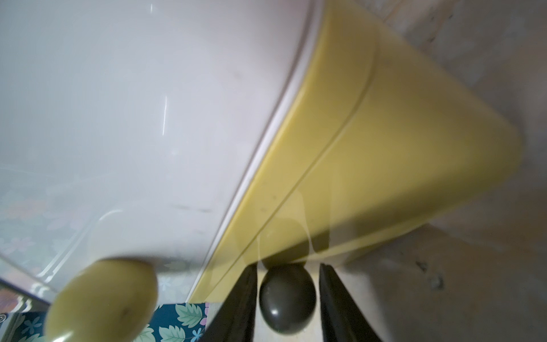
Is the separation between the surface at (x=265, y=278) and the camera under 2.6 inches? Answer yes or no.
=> No.
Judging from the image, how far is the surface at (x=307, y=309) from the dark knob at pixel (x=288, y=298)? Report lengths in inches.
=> 0.4 inches.
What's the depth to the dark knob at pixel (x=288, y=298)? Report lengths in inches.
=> 3.1 inches.
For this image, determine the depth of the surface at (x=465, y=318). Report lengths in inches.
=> 2.5 inches.
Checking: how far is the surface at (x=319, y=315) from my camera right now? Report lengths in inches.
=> 4.7 inches.
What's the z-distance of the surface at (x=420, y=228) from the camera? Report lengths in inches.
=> 3.1 inches.
